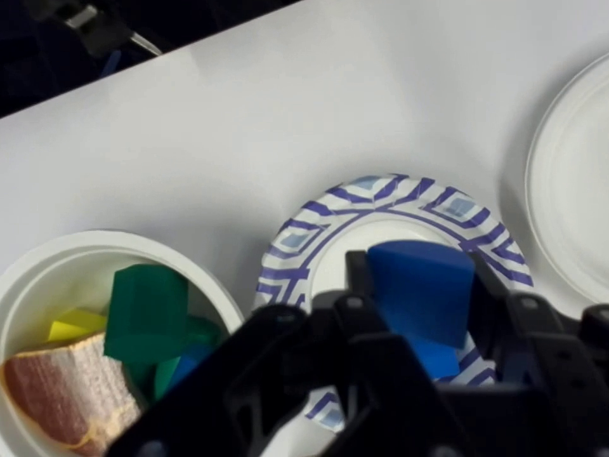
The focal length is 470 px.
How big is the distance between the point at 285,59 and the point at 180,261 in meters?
0.14

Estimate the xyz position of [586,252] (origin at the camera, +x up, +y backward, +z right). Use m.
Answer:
(-0.015, -0.272, 0.170)

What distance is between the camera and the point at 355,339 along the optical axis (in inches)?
4.01

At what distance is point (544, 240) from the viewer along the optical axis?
0.27 metres

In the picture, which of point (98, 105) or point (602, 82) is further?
point (98, 105)

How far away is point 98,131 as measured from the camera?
0.29 m

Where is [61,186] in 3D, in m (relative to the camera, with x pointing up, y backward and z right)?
(0.026, -0.300, -0.152)

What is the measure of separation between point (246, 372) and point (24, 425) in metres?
0.24

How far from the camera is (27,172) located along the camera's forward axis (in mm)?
301

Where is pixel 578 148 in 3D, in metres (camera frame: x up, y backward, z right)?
(0.047, -0.267, 0.161)

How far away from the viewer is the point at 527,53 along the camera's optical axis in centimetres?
26.5

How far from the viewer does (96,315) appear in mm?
290

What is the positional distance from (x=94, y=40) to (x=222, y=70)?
7.1 cm

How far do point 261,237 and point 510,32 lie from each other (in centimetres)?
19.1

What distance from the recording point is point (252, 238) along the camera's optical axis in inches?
11.54

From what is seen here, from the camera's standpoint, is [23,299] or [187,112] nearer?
[23,299]

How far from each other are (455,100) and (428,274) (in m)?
0.16

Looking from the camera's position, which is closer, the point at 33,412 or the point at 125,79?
the point at 33,412

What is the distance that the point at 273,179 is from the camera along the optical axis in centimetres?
28.8

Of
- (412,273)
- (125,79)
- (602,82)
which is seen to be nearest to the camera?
(412,273)

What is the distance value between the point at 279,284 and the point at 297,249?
0.073 feet

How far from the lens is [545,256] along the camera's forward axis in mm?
271

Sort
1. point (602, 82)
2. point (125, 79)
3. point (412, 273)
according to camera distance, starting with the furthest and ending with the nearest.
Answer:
point (125, 79), point (602, 82), point (412, 273)
